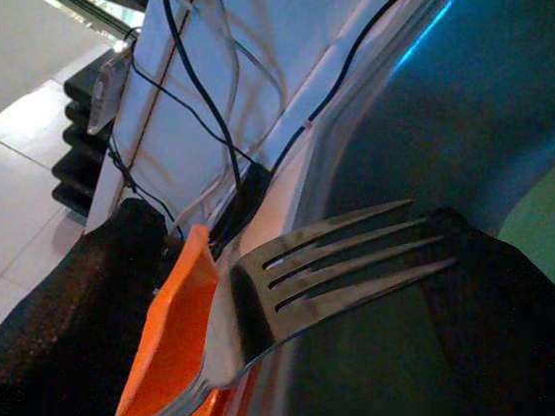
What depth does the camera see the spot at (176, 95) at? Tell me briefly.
The spot at (176, 95) has a depth from the camera of 52.2 cm.
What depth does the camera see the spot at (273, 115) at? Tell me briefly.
The spot at (273, 115) has a depth from the camera of 52.1 cm.
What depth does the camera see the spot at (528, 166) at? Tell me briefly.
The spot at (528, 166) has a depth from the camera of 35.1 cm.
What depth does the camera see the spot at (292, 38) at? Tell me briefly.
The spot at (292, 38) has a depth from the camera of 44.4 cm.
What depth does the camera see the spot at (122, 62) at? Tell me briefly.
The spot at (122, 62) has a depth from the camera of 47.8 cm.
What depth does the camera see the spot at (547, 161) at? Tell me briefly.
The spot at (547, 161) has a depth from the camera of 34.3 cm.
